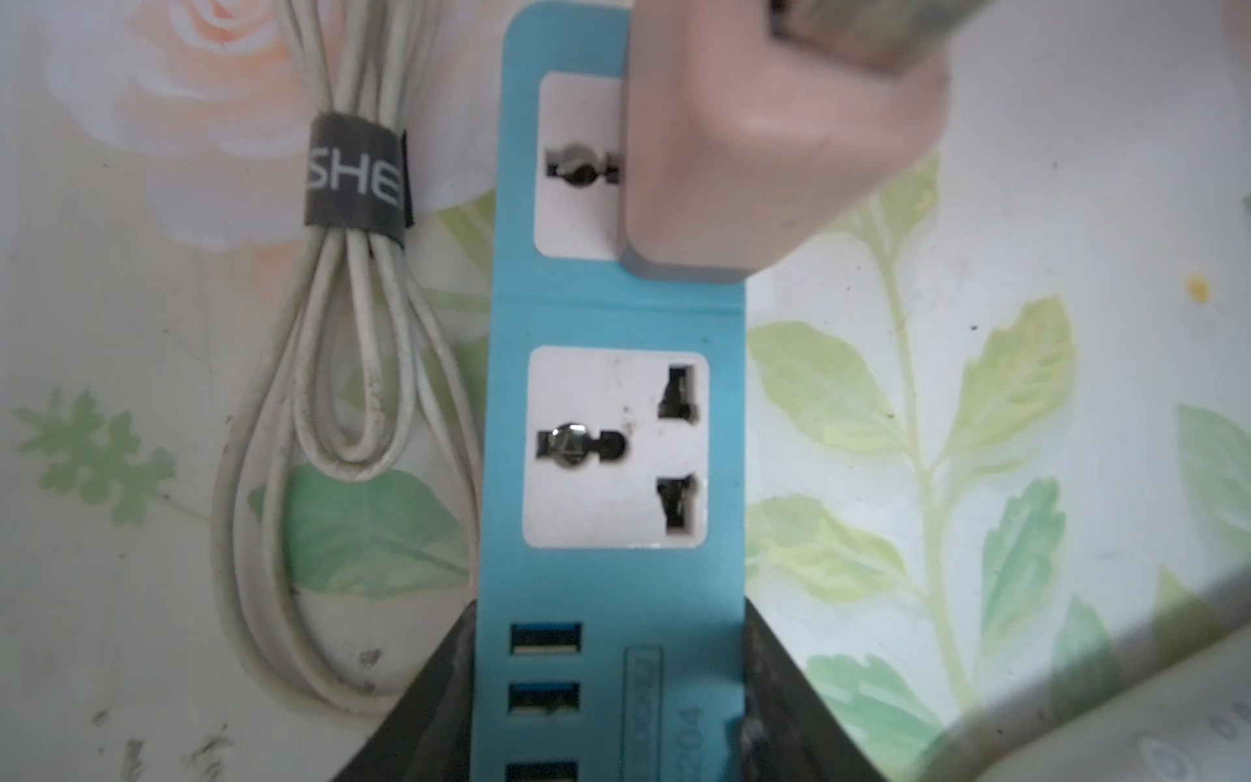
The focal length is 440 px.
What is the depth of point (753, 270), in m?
0.074
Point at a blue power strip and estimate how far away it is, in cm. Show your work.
Pixel: (610, 631)
Opposite edges: (488, 391), (744, 400)
Size in the image = √((744 − 488)² + (400 − 391)²) = 256 px
Actual size ≈ 4.7 cm
Distance from the camera = focal length × actual size / size in the image = 440 × 4.7 / 256 = 8.1 cm
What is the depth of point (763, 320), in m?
0.118
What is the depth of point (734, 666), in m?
0.080
